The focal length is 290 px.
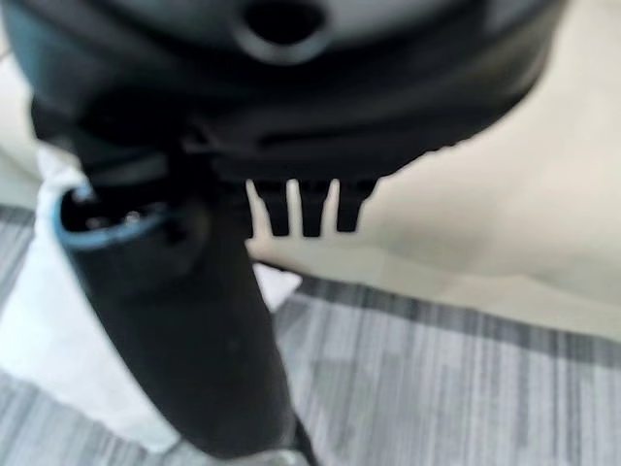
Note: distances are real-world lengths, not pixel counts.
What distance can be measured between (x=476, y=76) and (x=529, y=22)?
10 millimetres

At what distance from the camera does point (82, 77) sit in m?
0.046

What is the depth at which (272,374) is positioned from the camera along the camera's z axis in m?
0.096

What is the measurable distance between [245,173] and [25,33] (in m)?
0.042

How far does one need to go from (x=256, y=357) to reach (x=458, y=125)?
0.079 m

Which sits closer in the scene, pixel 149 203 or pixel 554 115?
pixel 149 203

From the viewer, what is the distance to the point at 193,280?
0.067 meters

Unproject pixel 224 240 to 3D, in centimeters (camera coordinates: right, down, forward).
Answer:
(-2.1, -0.1, 7.3)

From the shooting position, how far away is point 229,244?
0.074m

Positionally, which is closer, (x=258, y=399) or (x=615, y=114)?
(x=258, y=399)

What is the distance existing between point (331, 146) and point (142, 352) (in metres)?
0.067

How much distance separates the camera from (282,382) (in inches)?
4.15

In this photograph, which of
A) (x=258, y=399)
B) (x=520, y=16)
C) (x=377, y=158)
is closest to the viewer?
(x=520, y=16)

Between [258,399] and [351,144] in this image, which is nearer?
[351,144]

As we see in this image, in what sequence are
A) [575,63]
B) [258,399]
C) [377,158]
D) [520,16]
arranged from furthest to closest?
[575,63] → [258,399] → [377,158] → [520,16]

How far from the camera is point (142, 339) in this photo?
70mm

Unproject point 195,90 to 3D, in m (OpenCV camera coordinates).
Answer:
(-0.019, -0.025, 0.048)

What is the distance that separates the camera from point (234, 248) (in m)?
0.076

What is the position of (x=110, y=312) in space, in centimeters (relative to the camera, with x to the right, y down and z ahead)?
(-4.5, 1.6, 6.6)

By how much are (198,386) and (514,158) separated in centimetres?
28.9

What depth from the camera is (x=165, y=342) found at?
7.1cm

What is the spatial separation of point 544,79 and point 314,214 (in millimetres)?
226

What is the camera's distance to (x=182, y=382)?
0.258 feet
